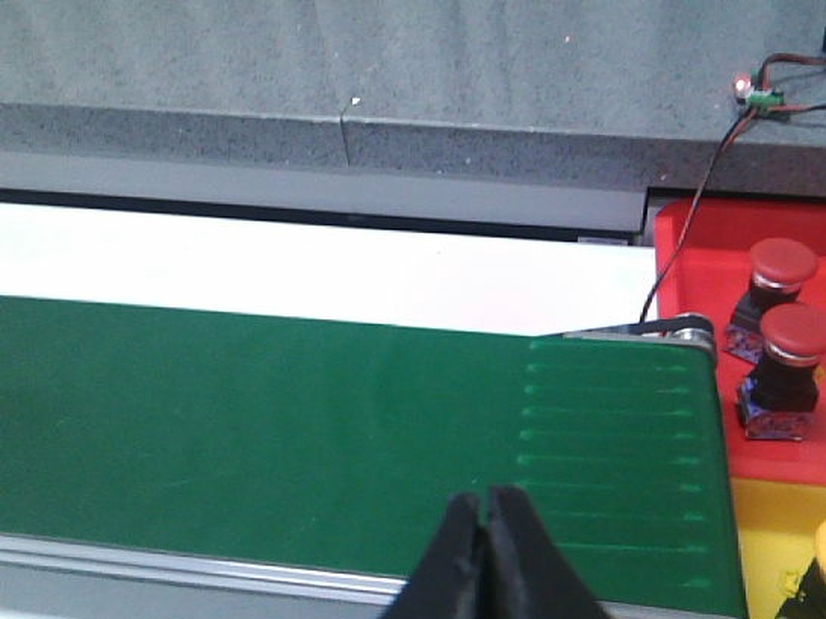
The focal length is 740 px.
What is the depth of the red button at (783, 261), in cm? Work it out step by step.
Physical span ≈ 3.5 cm
Opposite edges: (752, 261), (817, 261)
Span in pixels = 817 - 752 = 65 px
Depth = focal length × physical span / span in pixels = 740 × 3.5 / 65 = 39.8 cm
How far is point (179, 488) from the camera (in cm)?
33.2
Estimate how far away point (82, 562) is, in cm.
31.5
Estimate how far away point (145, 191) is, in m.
0.615
